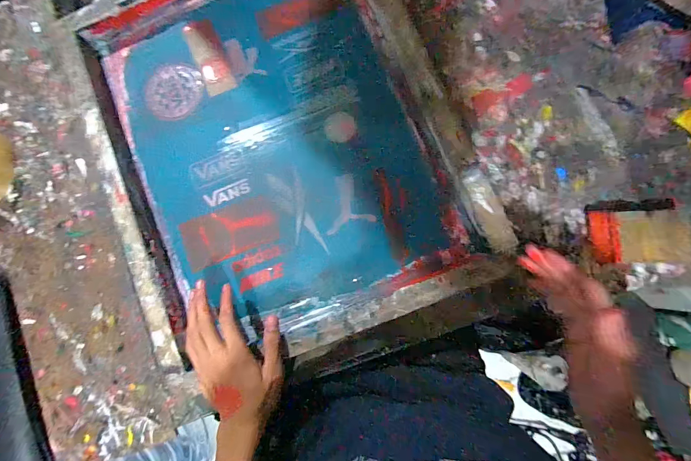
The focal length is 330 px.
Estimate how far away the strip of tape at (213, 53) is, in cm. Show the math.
Edges: (194, 22), (224, 92)
Actual size ≈ 11.4 cm
Apparent size = √((224 − 194)² + (92 − 22)²) = 76 px
Distance from the camera = focal length × actual size ÷ apparent size = 330 × 11.4 ÷ 76 = 49.5 cm
